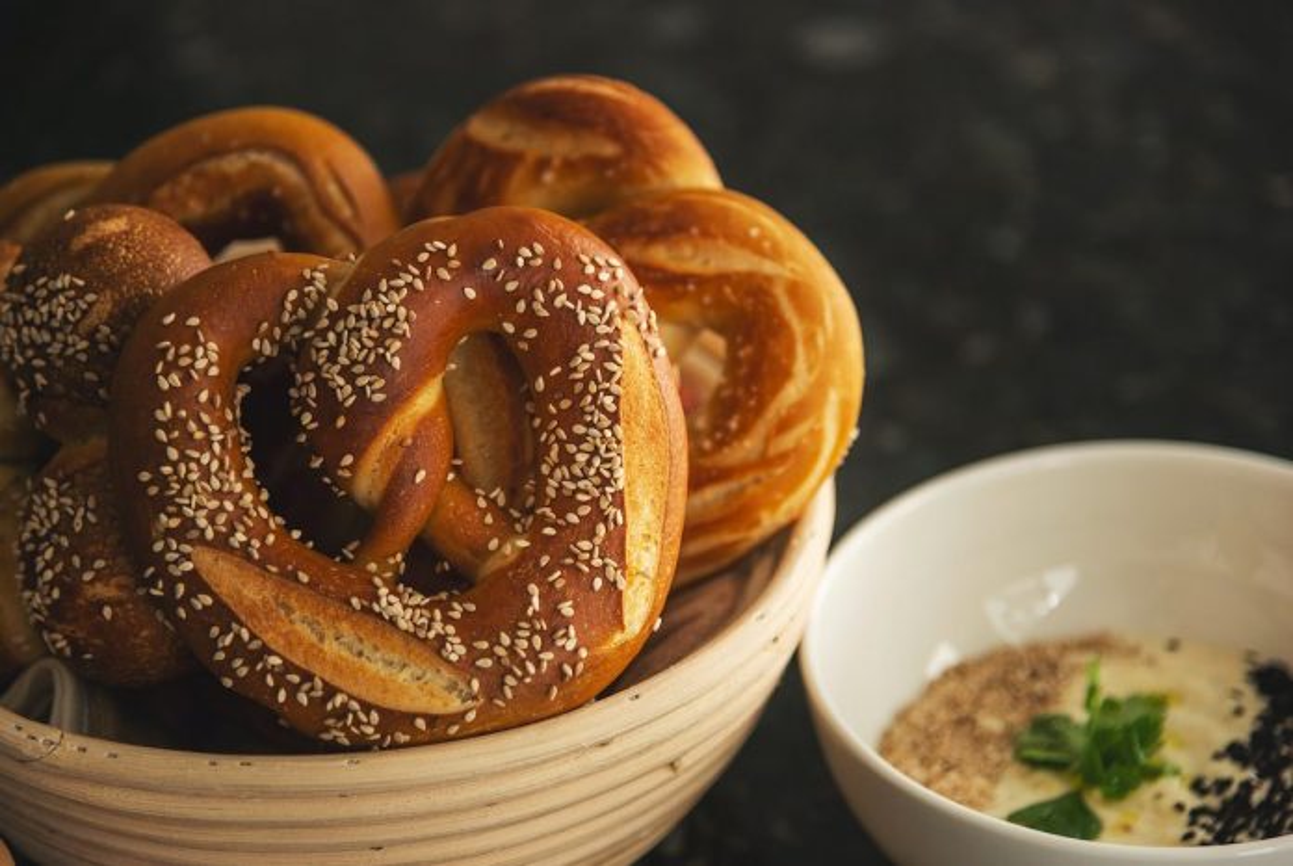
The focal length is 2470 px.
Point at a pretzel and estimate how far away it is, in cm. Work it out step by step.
Location: (396, 471)
Edge pixels: (123, 498), (680, 459)
Apparent span = sqrt((680 - 123)^2 + (498 - 459)^2) = 558 px
Real span ≈ 12.1 cm
Distance = focal length * real span / apparent span = 2470 * 12.1 / 558 = 53.6 cm
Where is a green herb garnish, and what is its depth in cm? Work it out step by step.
Location: (1093, 755)
Edge pixels: (1022, 824), (1162, 695)
Apparent span = sqrt((1162 - 1022)^2 + (824 - 695)^2) = 190 px
Real span ≈ 4.5 cm
Distance = focal length * real span / apparent span = 2470 * 4.5 / 190 = 58.5 cm
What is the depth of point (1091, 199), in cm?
87.2
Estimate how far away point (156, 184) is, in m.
0.607
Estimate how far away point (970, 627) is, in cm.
66.0
